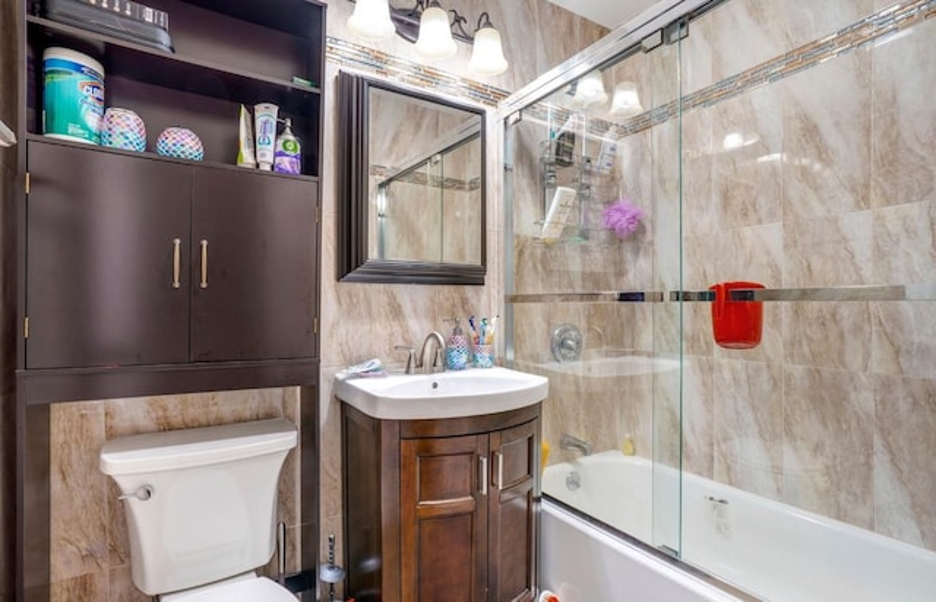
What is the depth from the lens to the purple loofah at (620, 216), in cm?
193.9
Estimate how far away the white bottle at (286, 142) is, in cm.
146.0
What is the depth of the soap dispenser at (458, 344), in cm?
187.7
